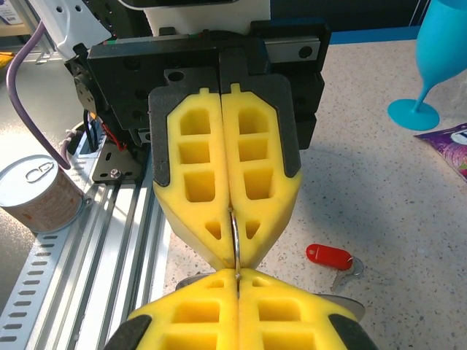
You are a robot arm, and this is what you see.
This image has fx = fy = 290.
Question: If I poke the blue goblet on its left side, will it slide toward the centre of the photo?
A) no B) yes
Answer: A

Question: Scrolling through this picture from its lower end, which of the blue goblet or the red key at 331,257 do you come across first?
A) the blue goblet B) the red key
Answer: B

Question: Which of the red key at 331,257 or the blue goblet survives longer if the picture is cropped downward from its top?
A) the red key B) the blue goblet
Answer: A

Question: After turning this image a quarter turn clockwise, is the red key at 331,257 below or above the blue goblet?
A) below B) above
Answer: B

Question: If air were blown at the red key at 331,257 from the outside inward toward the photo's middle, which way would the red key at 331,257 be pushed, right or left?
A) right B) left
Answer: B

